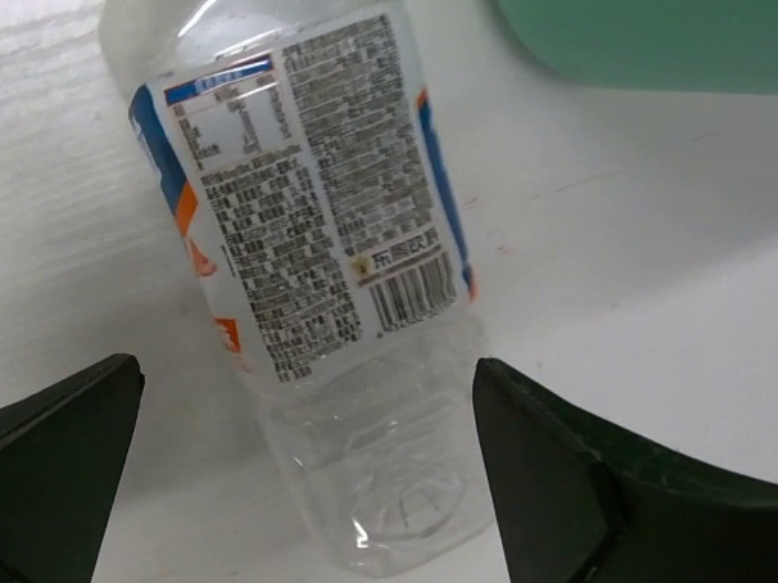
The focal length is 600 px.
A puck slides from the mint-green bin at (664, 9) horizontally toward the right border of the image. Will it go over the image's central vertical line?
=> no
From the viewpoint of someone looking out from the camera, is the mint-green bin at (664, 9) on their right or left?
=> right
